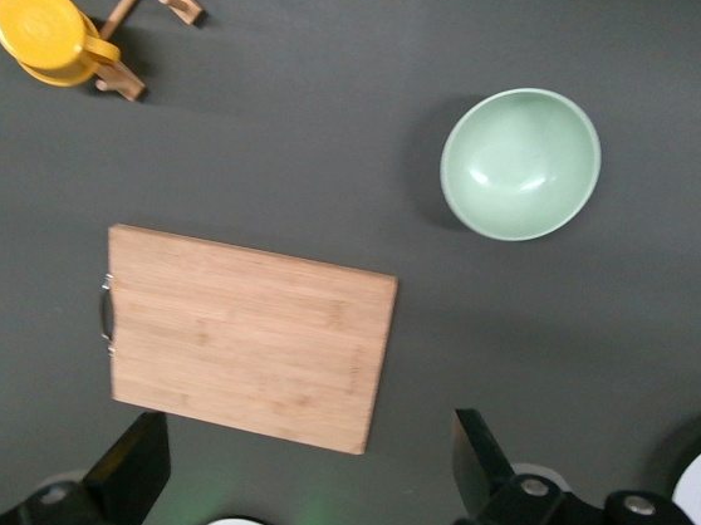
Prompt: distance camera pixel (413,181)
Response: 19.7in

Prompt: How far is pixel (83,39) away from pixel (307,65)?
Response: 7.8in

Prompt: Can you estimate how far pixel (527,104) is from pixel (248,363)?
Response: 16.2in

Prompt: Which is farther from the spot the photo was taken from, pixel (248,363) or pixel (307,65)?
Response: Pixel (248,363)

